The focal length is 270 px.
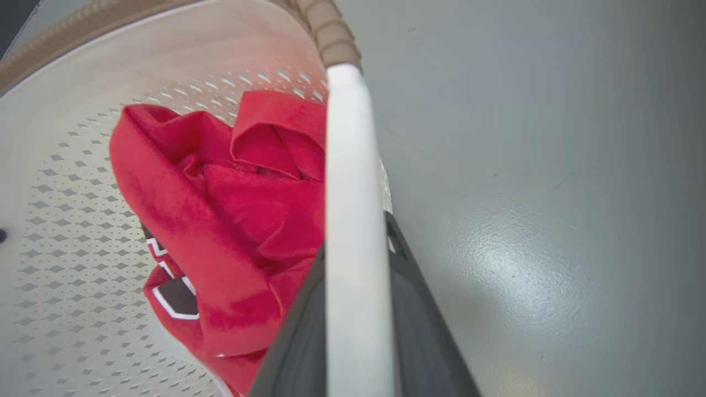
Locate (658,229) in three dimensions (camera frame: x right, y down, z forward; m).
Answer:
(0.221, 0.023, 0.186)

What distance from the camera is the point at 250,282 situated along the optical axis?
0.125 m

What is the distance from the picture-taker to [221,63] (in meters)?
0.153

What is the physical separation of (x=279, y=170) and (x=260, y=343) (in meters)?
0.087

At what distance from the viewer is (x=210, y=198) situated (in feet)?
0.450

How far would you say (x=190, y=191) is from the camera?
0.133 meters

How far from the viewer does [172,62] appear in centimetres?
15.3

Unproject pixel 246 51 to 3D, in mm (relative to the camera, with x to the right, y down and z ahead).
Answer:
(-57, -79, 143)

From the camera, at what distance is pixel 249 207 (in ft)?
0.452

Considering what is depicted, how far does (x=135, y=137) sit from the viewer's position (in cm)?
13.5

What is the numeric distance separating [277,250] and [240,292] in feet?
0.083

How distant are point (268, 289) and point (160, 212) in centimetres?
6.8

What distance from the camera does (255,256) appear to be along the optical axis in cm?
13.2

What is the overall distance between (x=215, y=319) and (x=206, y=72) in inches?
5.51

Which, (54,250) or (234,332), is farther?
(54,250)

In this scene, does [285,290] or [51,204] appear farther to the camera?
[51,204]

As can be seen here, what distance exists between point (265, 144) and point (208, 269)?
0.230ft

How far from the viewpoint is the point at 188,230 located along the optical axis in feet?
0.429

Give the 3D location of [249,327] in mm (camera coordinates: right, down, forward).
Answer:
(-50, 62, 129)

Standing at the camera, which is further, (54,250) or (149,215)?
(54,250)

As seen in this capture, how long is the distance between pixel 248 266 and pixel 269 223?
23 millimetres
